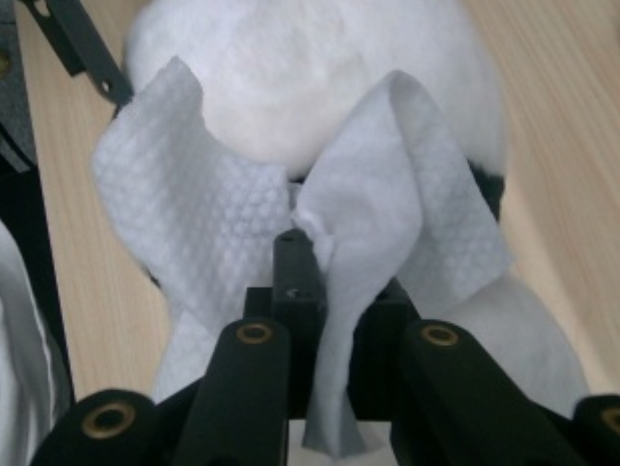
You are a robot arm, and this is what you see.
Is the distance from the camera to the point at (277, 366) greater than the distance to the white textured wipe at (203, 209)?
nope
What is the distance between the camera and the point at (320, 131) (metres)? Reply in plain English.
In this image, the depth of the point at (320, 131) is roughly 0.112 metres.
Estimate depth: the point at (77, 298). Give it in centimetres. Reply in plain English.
The point at (77, 298) has a depth from the camera of 21.9 centimetres.
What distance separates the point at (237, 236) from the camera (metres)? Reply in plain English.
Measured from the camera, the point at (237, 236) is 0.111 metres away.
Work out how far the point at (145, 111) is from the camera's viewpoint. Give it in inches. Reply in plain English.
The z-distance from the camera to the point at (145, 111) is 3.6 inches.
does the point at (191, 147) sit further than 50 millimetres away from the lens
yep
